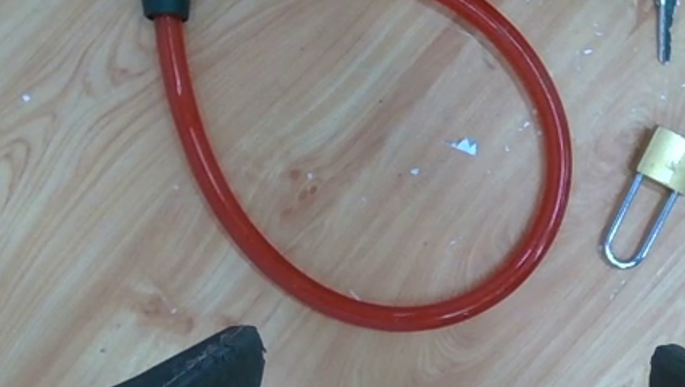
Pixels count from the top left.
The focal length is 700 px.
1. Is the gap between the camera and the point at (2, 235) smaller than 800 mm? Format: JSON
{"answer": true}
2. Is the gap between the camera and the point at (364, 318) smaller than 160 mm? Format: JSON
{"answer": false}
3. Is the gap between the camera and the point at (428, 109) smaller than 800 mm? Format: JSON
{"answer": true}
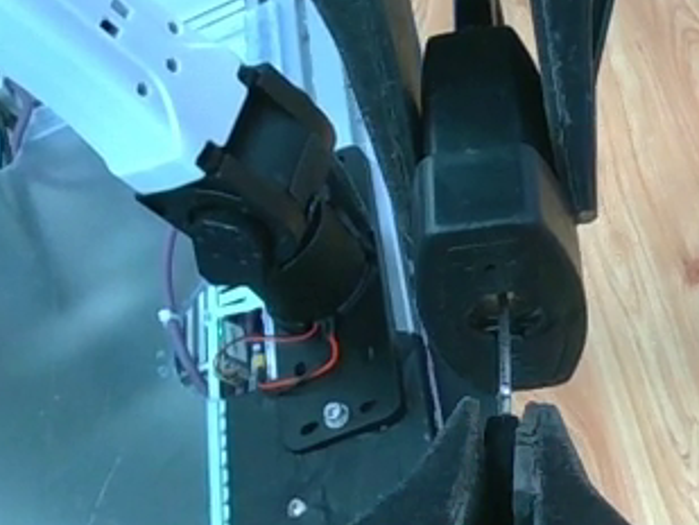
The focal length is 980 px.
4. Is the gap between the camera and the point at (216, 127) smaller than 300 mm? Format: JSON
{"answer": false}
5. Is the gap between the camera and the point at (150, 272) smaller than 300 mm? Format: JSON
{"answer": false}
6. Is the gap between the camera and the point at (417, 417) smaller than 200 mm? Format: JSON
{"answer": false}
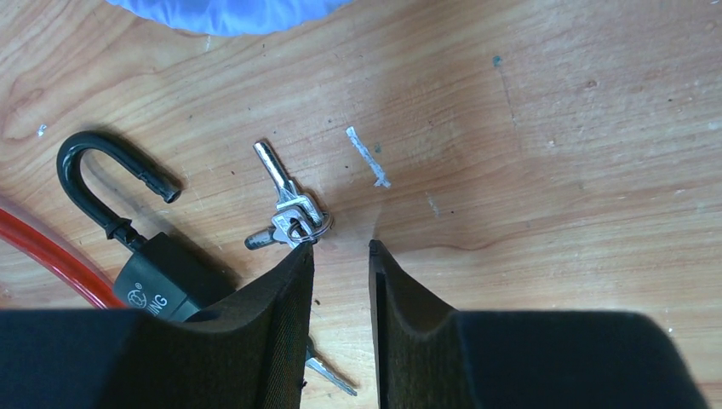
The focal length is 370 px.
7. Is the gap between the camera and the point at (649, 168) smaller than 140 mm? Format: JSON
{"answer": true}
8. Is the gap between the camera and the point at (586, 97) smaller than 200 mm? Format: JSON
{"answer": true}
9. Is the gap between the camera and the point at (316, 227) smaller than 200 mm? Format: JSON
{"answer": true}
